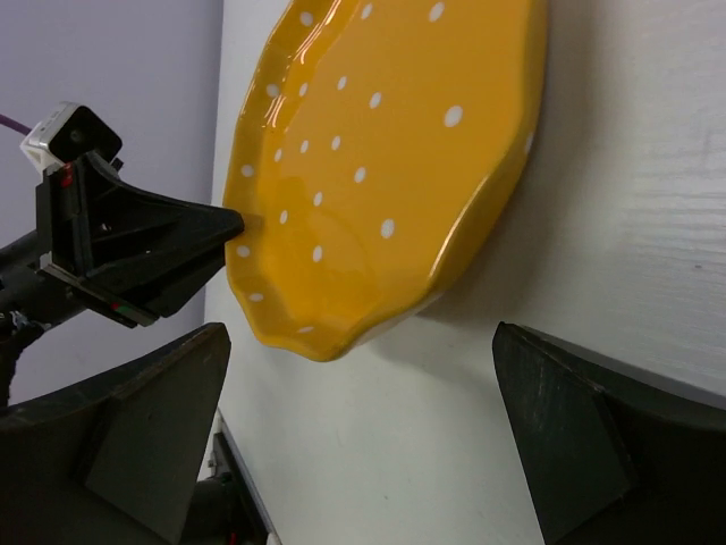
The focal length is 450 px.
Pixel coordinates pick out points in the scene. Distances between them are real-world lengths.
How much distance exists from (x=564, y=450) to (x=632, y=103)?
0.088 metres

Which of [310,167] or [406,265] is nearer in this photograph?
[406,265]

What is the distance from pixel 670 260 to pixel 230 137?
0.499 m

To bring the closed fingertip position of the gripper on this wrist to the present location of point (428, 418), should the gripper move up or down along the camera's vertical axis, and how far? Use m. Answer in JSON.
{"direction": "down", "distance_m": 0.040}

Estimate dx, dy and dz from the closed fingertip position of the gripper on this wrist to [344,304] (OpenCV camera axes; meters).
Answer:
(-0.006, -0.006, 0.044)

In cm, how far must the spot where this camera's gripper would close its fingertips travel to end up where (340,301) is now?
4.7

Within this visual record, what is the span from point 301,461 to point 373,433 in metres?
0.103

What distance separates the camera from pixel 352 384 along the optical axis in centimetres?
24.1

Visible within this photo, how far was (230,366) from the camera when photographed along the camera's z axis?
18.54 inches

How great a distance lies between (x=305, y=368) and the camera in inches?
11.73

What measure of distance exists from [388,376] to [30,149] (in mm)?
279

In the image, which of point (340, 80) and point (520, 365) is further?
point (340, 80)

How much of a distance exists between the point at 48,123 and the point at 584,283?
0.340 m

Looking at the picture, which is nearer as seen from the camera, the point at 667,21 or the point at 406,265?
the point at 667,21

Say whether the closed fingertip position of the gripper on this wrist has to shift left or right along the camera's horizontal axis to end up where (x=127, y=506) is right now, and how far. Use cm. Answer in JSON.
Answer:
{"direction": "left", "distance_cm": 4.6}

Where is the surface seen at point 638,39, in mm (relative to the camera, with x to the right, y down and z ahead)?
(72, -60, 114)

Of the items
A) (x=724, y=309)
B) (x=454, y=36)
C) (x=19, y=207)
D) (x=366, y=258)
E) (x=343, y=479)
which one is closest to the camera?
(x=724, y=309)

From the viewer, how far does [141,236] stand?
247 millimetres

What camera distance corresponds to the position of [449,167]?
0.152 meters

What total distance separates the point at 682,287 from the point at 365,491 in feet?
0.580

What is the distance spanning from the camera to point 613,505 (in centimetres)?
7.8

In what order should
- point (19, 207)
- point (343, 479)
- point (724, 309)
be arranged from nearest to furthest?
point (724, 309) < point (343, 479) < point (19, 207)

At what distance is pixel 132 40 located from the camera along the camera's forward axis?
58.5cm

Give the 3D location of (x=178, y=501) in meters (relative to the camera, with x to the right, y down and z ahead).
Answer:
(-0.045, 0.058, 0.111)

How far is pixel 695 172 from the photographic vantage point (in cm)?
10.1

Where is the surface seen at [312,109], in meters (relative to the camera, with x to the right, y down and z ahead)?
(-0.025, -0.086, 0.240)

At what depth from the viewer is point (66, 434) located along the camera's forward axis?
7.0 centimetres
